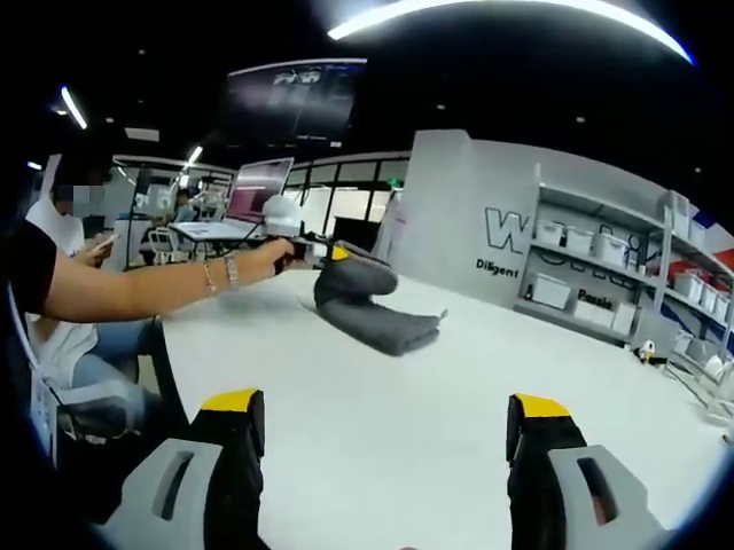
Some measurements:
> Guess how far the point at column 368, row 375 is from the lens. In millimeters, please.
316 mm
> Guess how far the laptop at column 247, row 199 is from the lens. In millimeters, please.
719 mm
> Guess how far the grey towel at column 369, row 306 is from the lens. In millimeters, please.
546 mm
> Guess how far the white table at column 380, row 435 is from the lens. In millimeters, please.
204 mm
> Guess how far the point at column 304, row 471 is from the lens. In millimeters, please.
142 mm
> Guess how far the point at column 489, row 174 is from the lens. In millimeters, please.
2553 mm
